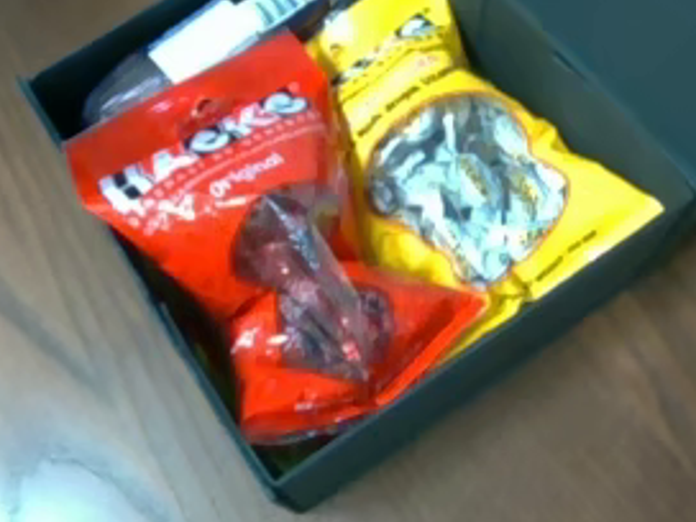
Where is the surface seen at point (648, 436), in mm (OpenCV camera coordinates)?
(122, 71, 349)

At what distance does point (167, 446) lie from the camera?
35.5 centimetres

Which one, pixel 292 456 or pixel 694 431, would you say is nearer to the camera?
pixel 292 456

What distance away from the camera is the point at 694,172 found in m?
0.30

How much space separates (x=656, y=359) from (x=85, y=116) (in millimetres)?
262

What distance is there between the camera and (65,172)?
404mm

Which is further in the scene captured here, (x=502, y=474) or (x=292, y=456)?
(x=502, y=474)

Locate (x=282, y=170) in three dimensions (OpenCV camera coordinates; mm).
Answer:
(-24, -33, 299)

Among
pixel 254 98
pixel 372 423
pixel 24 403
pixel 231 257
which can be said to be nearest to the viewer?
pixel 372 423

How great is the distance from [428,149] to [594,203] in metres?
0.07

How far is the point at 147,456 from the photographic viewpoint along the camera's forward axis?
0.35 meters

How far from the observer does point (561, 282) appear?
0.32 metres

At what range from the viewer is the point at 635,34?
13.43 inches

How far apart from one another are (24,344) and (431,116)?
0.687ft

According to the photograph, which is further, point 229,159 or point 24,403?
point 24,403

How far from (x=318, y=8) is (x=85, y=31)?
14.9 centimetres

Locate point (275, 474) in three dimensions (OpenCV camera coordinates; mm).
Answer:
(-29, 84, 326)

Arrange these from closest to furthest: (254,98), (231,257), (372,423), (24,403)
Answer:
(372,423)
(231,257)
(254,98)
(24,403)

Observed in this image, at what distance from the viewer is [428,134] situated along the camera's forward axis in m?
0.34

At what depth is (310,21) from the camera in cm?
36.1

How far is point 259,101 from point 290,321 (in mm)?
94

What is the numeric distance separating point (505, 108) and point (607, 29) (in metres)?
0.05

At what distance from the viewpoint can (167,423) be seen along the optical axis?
35.8 centimetres
